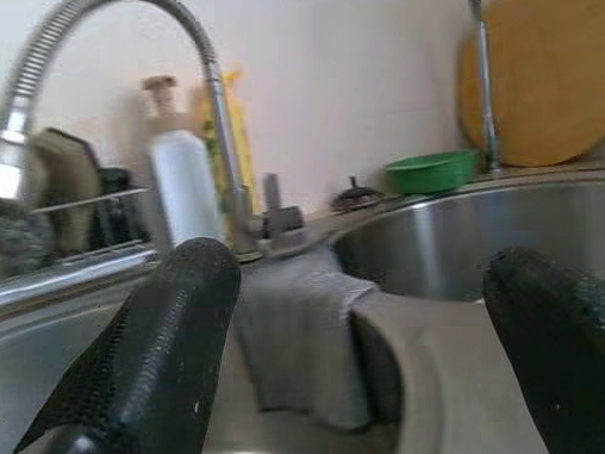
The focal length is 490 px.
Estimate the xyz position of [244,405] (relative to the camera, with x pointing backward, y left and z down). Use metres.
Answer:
(-0.443, 0.051, 0.160)

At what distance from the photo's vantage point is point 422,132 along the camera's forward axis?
0.78m

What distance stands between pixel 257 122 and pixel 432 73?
34.8 cm

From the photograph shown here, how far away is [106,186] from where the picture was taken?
1.585ft

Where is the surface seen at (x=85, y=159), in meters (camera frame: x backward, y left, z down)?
(-0.442, 0.194, -0.061)

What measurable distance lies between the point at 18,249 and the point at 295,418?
0.29 metres

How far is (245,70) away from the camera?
60.4 cm

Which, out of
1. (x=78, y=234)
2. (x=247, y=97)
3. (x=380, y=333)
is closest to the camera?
(x=380, y=333)

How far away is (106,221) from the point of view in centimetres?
47.6

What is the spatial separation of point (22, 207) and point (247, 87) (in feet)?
1.24

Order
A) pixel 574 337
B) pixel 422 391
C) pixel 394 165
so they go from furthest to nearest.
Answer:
pixel 394 165
pixel 422 391
pixel 574 337

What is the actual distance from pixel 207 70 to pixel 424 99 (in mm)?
440

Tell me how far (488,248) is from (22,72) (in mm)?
538

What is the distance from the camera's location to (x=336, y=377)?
1.125 ft

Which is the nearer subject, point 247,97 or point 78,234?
point 78,234

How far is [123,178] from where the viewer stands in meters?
0.51

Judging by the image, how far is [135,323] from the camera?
6.9 cm

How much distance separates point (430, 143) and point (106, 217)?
52.4 cm

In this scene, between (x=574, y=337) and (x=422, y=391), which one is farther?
(x=422, y=391)

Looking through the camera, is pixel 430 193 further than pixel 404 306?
Yes

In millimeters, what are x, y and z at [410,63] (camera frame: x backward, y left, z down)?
(-766, -174, -265)

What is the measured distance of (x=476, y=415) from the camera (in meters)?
0.20

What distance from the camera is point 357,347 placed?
0.33 meters
